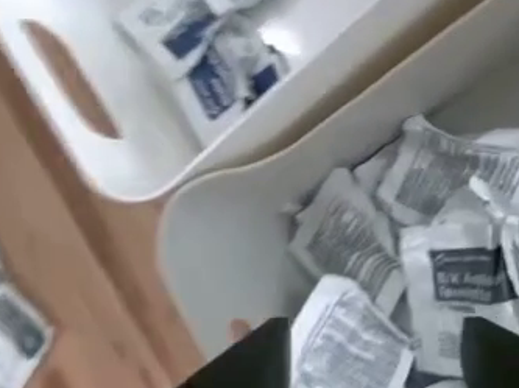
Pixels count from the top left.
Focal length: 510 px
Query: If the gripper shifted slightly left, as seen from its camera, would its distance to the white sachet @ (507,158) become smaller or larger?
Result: larger
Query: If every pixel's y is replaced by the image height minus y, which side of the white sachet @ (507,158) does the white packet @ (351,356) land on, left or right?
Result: left
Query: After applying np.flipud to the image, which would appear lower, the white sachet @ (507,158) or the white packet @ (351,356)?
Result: the white sachet
